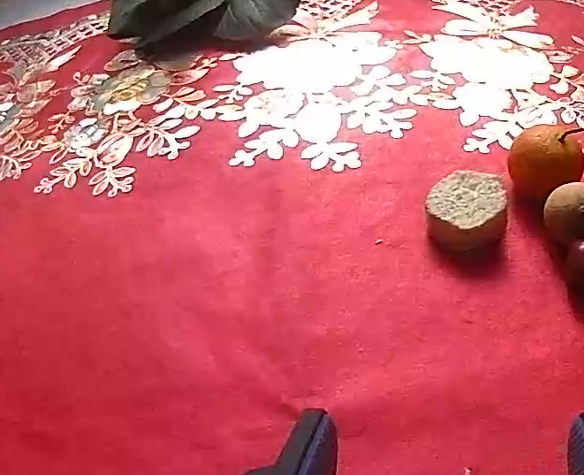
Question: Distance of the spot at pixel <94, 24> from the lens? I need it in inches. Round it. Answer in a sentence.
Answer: From where the picture was taken, the spot at pixel <94, 24> is about 15 in away.

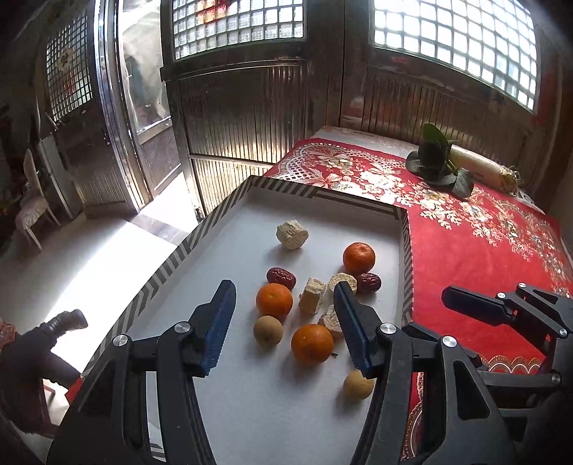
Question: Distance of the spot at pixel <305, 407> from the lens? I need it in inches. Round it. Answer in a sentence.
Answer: From where the picture was taken, the spot at pixel <305, 407> is about 5 in away.

